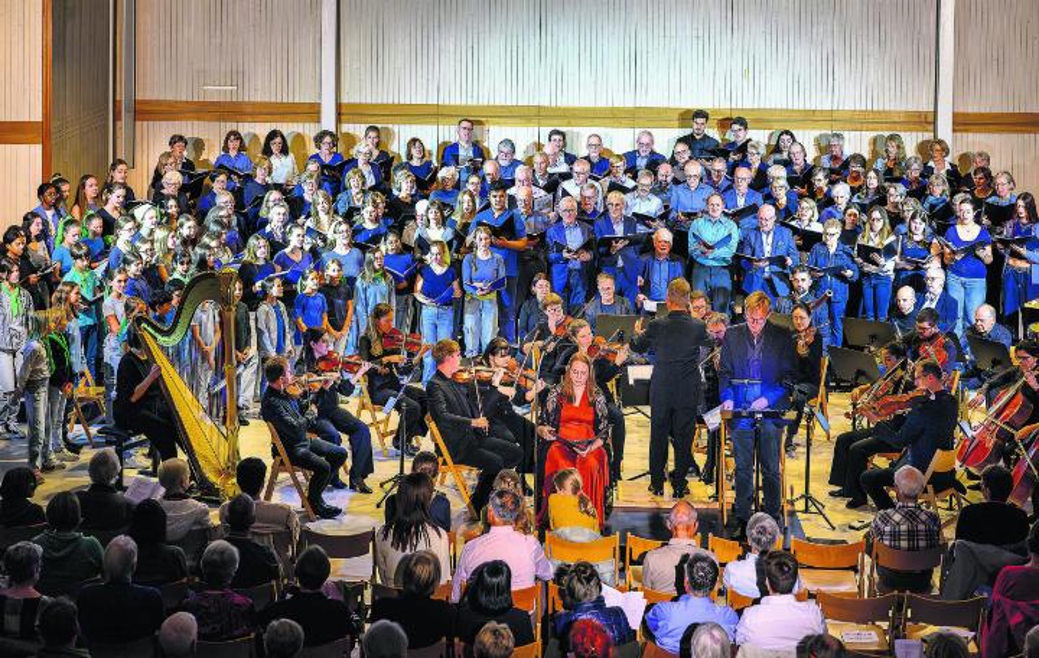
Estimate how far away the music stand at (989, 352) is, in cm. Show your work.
Endpoints: (970, 352), (1010, 352)
Actual size ≈ 27.8 cm
Size in pixels = 1010 − 970 = 40 px
Focal length ≈ 1420 px
Distance = focal length × actual size ÷ size in pixels = 1420 × 27.8 ÷ 40 = 986.9 cm
